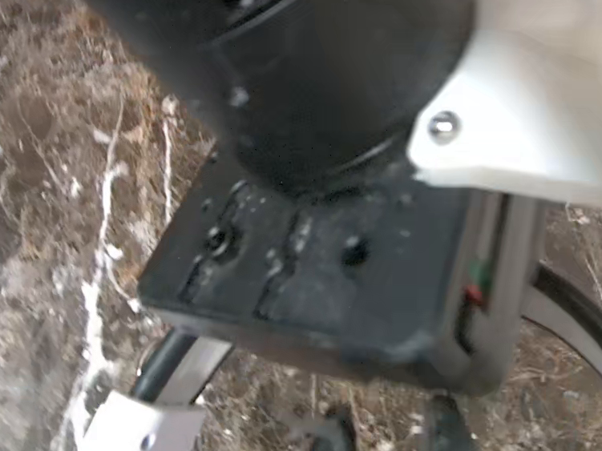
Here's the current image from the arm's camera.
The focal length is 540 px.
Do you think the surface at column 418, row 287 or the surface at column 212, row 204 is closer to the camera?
The surface at column 418, row 287.
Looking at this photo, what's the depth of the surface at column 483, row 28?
About 8.5 cm.
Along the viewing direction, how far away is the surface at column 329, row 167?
About 9.2 cm.
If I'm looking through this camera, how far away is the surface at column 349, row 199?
About 9.5 cm.
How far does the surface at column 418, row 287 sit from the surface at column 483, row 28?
About 4.2 cm.
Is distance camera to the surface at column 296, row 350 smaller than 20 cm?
Yes.
